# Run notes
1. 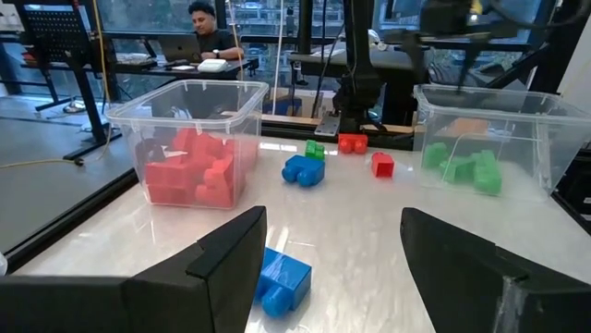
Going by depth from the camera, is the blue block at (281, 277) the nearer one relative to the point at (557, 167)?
Yes

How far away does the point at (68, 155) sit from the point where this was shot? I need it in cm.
260.9

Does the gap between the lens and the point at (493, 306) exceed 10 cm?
No

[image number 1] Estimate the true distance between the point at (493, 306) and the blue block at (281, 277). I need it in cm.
26.5

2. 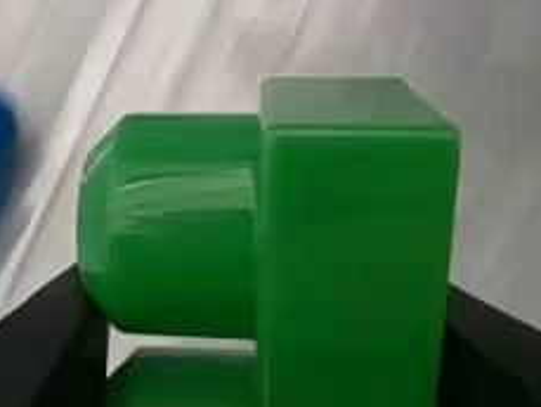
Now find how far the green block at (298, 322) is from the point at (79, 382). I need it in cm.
2.4

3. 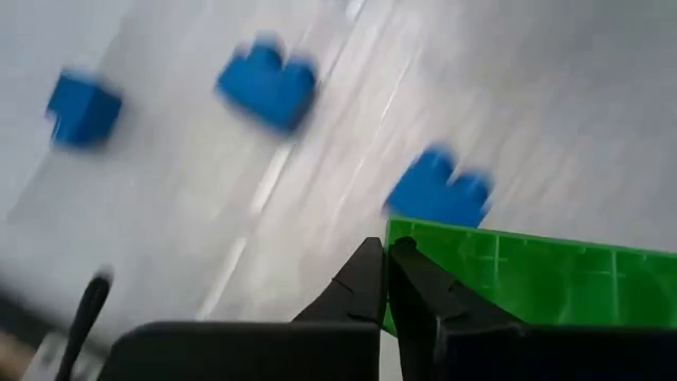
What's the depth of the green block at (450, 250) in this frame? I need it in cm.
10.7

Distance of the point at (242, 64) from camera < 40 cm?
Yes

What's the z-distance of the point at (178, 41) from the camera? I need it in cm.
30.0

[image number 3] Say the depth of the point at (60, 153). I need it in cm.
28.9

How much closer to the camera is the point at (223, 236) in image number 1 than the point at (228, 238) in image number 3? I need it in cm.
19.7

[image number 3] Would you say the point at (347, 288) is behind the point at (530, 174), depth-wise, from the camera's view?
No

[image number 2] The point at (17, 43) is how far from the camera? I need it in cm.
22.3

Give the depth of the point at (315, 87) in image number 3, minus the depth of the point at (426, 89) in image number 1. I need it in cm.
-30.7

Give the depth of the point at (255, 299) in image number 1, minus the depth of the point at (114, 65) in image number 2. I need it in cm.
8.7

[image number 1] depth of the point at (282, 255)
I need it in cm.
33.1

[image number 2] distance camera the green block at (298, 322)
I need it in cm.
8.3

